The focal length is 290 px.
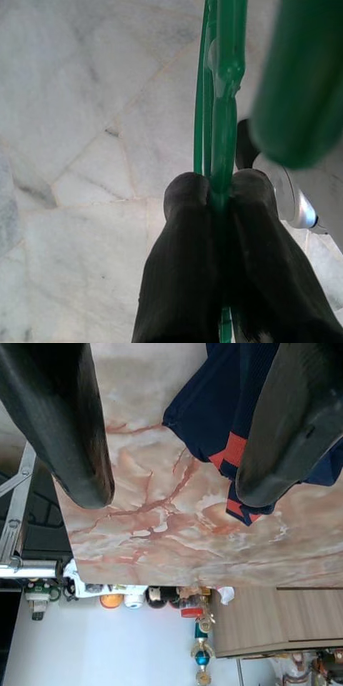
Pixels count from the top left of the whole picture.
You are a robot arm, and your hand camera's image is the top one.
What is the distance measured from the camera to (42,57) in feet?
2.057

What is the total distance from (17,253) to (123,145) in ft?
1.324

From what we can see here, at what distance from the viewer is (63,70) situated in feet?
2.052

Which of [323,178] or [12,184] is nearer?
[323,178]

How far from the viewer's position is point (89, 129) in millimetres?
646

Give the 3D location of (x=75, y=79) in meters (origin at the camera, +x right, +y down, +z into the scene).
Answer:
(-0.203, -0.195, 0.625)

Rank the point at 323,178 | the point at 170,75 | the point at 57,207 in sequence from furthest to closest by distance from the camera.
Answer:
the point at 57,207
the point at 170,75
the point at 323,178

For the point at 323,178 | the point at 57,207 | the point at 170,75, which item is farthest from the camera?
the point at 57,207

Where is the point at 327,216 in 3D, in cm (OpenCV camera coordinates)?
(11.7, 3.4, 20.6)

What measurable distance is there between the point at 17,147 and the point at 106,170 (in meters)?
0.216

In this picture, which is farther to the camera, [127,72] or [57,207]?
[57,207]

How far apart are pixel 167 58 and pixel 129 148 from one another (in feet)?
0.672

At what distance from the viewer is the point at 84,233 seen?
2.325ft

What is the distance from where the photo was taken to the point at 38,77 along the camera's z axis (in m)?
0.639

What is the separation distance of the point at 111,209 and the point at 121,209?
24mm

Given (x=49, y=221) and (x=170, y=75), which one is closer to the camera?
(x=170, y=75)

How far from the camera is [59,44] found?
2.016ft

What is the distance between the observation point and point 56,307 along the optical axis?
0.764m

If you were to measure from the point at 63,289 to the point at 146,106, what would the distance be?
0.508 metres

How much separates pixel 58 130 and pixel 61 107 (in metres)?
0.051

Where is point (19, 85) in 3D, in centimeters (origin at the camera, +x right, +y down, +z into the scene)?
(-33.0, -18.7, 65.1)

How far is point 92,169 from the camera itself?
66.6 centimetres

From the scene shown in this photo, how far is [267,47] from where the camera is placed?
546 mm
